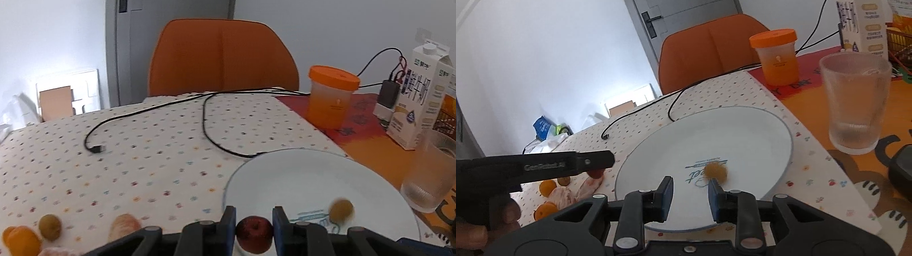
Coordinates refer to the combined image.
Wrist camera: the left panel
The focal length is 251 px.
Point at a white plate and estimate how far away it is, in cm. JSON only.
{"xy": [292, 177], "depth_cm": 30.2}
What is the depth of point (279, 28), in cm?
124.3
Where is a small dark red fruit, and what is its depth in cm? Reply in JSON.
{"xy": [254, 233], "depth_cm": 12.5}
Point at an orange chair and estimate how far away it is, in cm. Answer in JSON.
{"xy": [221, 56], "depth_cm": 74.3}
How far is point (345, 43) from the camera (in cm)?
91.7
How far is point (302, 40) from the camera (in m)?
1.125
